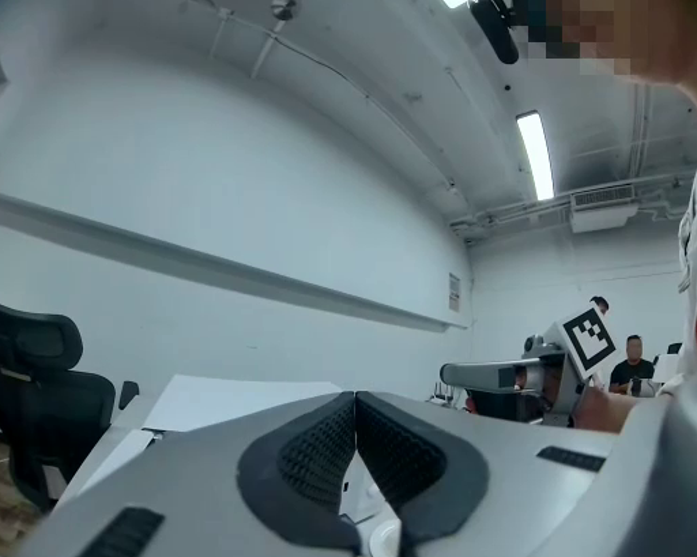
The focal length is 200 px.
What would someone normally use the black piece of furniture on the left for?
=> Sitting on
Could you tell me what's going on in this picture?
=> A wide-angle view past gripper jaws shows a white room with an office chair on the left, a person close by on the right holding a device with a black-and-white marker, and people in the background.
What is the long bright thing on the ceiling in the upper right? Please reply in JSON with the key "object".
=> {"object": "ceiling light"}
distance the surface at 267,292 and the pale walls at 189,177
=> 88.5 centimeters
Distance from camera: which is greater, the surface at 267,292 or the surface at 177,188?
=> the surface at 267,292
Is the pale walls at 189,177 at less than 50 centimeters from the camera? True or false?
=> false
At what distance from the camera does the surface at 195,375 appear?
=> 99.4 centimeters
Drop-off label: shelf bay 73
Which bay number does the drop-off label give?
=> Bay 73
